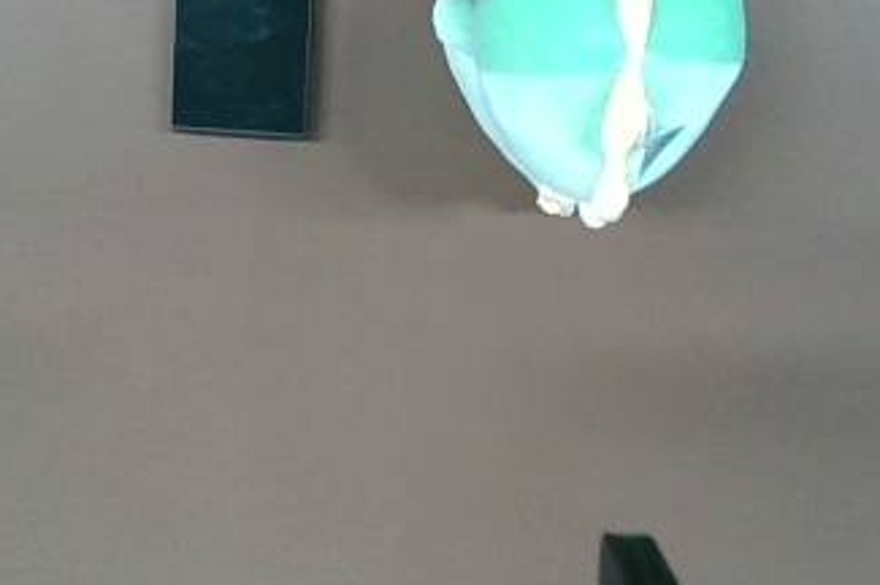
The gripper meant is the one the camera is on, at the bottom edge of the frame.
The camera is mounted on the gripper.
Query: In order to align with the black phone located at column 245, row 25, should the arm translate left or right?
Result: I'd say left.
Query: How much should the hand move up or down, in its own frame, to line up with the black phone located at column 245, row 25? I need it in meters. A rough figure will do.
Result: Shift 0.09 m up.
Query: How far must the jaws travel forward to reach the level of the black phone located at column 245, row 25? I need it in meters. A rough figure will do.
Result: Around 0.40 m to go.
